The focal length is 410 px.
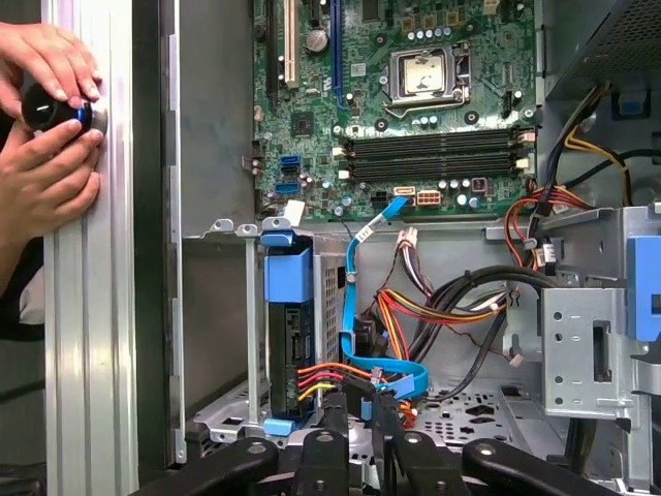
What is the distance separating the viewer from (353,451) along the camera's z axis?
22.4 cm

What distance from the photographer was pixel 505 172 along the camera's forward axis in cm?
32.8

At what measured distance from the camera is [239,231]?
0.24 m

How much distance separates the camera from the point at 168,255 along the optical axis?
0.23 m

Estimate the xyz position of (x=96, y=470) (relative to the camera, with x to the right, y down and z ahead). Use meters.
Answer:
(-0.260, 0.242, 0.450)

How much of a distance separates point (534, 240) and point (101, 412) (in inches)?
18.45

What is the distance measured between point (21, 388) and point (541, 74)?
5.778 feet

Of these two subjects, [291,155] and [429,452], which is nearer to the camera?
[429,452]

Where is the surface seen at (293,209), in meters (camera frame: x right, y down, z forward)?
(-0.029, -0.034, 0.323)

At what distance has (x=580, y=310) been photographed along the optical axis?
190 mm

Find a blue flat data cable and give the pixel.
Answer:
[402, 365]

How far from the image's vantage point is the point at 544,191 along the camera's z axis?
11.46 inches

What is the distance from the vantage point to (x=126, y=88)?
44.1 centimetres

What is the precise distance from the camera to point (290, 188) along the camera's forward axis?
37.5 centimetres

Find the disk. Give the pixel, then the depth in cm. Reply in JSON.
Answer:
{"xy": [289, 341], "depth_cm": 23.4}

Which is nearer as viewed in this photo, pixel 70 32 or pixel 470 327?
pixel 470 327

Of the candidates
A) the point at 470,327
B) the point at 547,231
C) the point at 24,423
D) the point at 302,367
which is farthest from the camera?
the point at 24,423

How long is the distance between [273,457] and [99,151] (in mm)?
449

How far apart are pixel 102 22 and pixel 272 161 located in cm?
26.8
